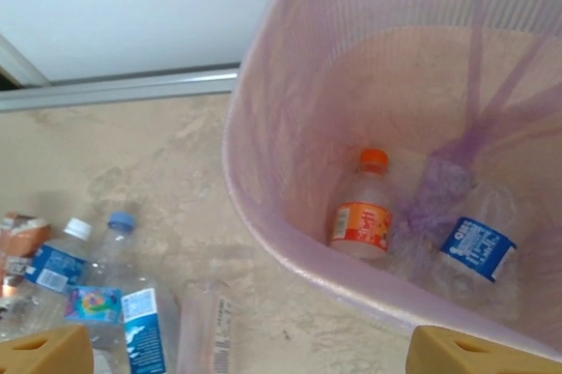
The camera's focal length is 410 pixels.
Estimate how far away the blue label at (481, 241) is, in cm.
37.4
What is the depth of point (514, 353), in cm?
7.6
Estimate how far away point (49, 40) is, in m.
0.679
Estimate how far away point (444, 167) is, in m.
0.456
